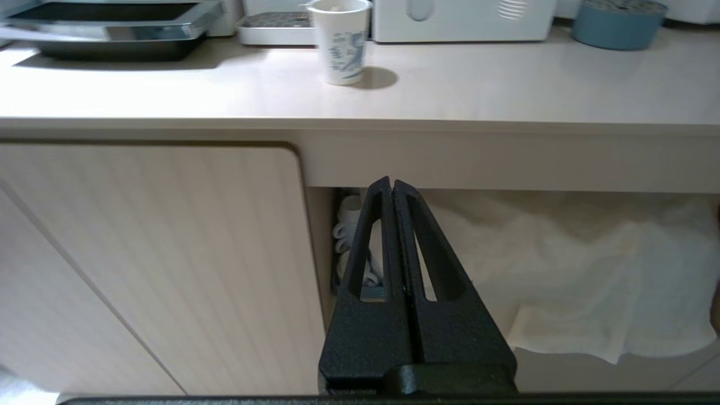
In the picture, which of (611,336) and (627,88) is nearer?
(627,88)

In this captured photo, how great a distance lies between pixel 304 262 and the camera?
57.5 centimetres

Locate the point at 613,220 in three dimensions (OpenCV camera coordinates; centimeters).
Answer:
(46.9, 2.9, 67.6)

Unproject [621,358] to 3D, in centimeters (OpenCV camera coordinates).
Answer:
(56.0, 32.9, 77.9)

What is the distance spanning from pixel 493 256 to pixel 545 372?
0.361 m

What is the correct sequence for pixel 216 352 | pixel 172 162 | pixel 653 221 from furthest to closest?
pixel 216 352
pixel 653 221
pixel 172 162

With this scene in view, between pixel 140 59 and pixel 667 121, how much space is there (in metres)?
0.692

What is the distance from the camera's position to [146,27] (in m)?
0.486

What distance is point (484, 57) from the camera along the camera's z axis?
0.544 m

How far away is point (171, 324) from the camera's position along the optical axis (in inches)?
28.64

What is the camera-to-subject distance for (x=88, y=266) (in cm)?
60.9

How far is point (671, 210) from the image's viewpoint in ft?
2.292

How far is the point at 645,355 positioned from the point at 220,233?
2.773 feet

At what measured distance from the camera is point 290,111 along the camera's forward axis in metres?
0.424

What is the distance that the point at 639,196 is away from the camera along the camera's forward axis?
2.294ft

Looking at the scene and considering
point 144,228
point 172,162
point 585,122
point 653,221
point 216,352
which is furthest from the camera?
point 216,352

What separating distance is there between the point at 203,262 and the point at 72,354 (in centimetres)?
56.1

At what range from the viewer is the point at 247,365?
83.6 cm

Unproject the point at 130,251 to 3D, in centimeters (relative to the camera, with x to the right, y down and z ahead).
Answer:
(-36.3, 7.3, 57.5)

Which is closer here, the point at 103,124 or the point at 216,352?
the point at 103,124

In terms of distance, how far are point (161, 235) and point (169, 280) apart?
11.9cm

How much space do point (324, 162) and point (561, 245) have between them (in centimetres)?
49.1

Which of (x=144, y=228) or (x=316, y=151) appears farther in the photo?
(x=144, y=228)
